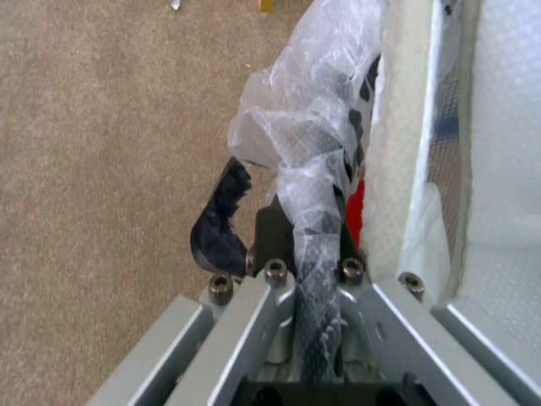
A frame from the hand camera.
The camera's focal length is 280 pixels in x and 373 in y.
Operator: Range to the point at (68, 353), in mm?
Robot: Estimated at 346 millimetres.
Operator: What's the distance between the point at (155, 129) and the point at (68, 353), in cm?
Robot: Straight line: 26.3 centimetres.
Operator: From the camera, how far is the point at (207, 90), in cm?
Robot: I'd say 48.4 centimetres.
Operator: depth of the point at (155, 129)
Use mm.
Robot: It's 447 millimetres away.
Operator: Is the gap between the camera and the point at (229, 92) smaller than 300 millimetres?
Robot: no
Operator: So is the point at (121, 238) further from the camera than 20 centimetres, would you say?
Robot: yes
